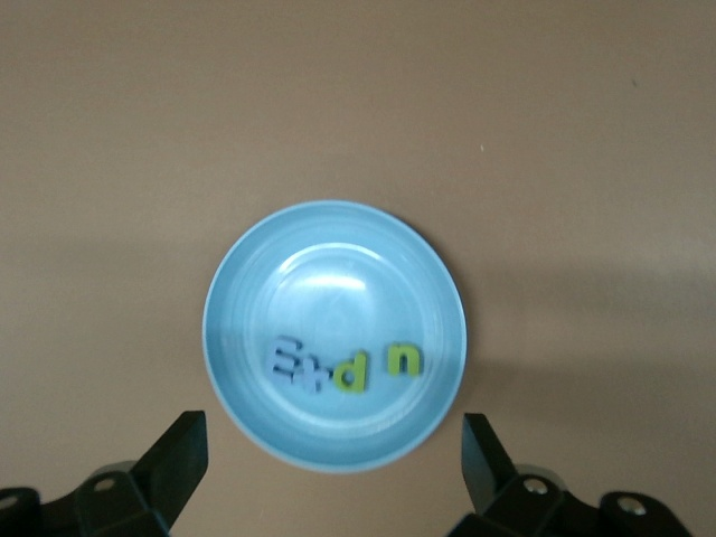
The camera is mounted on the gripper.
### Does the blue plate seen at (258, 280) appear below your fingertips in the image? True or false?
False

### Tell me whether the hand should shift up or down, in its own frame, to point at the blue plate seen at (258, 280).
Up

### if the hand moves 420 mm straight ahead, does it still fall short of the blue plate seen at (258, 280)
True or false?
False

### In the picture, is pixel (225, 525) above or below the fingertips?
Below

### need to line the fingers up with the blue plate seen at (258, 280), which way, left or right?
Left

